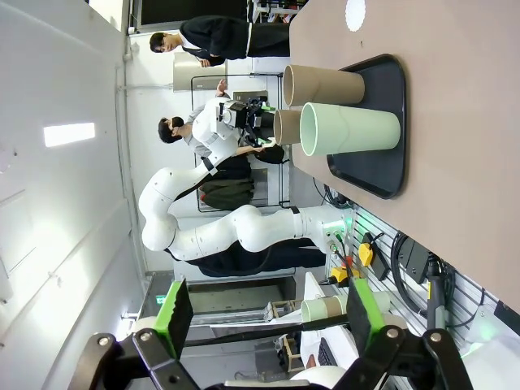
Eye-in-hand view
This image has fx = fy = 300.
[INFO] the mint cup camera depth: 0.43 m
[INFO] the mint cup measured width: 0.07 m
